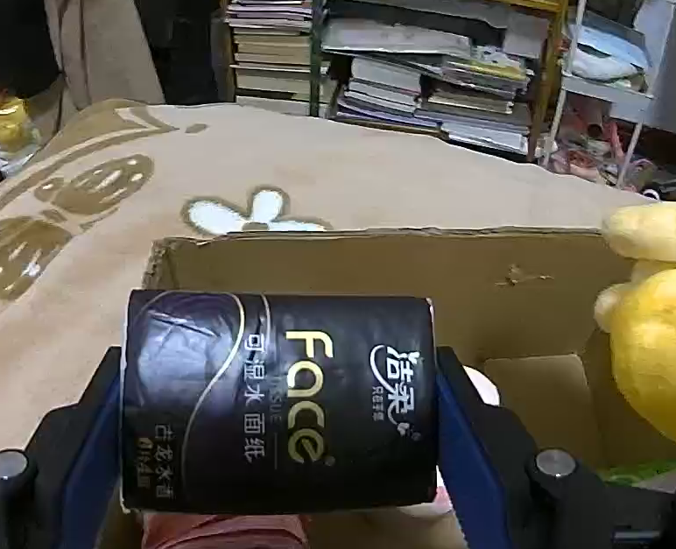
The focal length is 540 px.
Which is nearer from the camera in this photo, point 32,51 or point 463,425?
point 463,425

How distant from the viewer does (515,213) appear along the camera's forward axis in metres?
0.44

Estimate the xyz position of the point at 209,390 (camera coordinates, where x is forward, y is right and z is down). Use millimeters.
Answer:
(98, -24, 22)

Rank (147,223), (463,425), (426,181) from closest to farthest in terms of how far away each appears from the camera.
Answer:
(463,425) → (147,223) → (426,181)

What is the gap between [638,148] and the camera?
1.27 meters

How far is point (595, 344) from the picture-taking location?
301mm

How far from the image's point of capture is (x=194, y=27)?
1.06 metres

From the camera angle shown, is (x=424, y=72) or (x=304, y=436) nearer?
(x=304, y=436)

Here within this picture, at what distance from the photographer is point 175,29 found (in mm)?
1057

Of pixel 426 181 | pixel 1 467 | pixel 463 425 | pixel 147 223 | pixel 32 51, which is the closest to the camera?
pixel 1 467

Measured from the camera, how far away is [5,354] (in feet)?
0.97

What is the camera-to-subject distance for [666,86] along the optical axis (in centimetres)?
114.1

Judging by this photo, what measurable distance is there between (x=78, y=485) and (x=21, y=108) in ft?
3.69

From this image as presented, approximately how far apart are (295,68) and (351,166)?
0.65m

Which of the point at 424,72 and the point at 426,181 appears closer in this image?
the point at 426,181

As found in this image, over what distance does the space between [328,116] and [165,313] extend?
3.591 feet

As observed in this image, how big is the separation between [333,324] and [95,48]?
1097mm

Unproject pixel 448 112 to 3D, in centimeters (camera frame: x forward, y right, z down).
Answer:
(111.0, 24.3, -34.2)

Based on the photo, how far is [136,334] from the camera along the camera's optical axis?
100 millimetres

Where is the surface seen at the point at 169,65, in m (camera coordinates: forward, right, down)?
(1.101, -0.373, -0.465)

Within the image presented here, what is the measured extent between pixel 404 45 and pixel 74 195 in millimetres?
791

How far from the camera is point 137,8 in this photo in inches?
38.79
